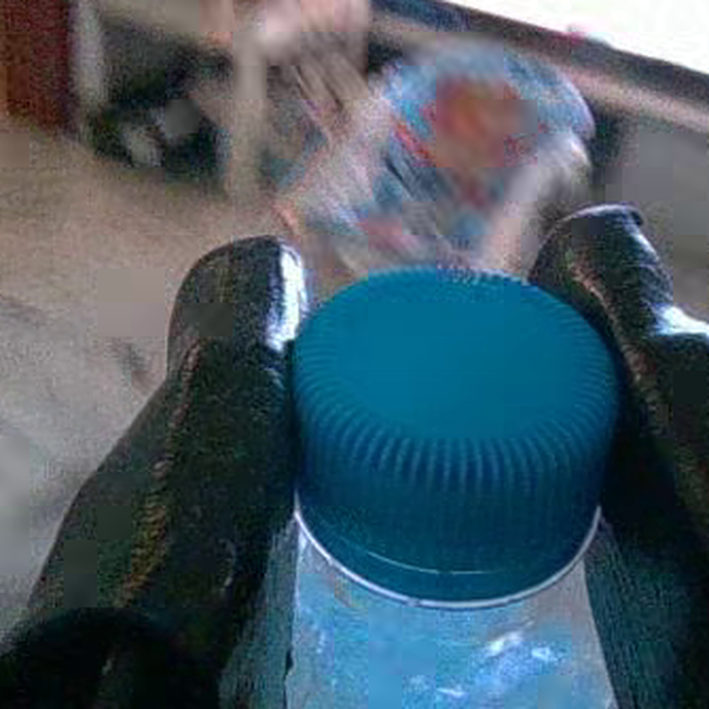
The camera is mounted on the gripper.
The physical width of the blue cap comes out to 26 mm.
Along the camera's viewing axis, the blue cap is 73 mm out.
